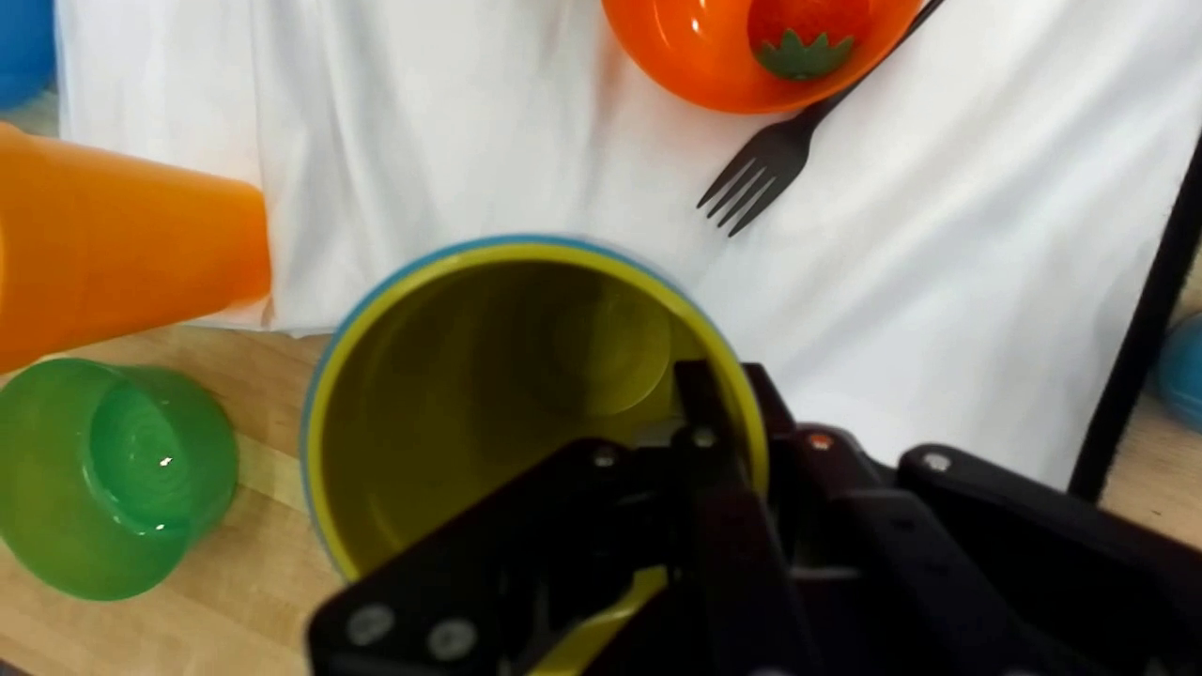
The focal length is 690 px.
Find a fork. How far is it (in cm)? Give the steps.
Pixel: (770, 160)
Endpoints: (770, 125), (806, 161)
Apparent size = sqrt((806 - 770)^2 + (161 - 125)^2) = 51 px
True size: about 2.2 cm
Depth = focal length * true size / apparent size = 690 * 2.2 / 51 = 29.8 cm
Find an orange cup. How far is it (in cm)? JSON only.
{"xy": [142, 245], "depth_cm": 24.6}
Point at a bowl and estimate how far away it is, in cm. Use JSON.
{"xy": [685, 56], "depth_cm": 28.7}
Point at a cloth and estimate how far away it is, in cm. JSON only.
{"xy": [892, 283], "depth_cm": 29.4}
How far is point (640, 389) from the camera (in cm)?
24.8
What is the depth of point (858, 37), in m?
0.253
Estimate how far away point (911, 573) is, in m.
0.086
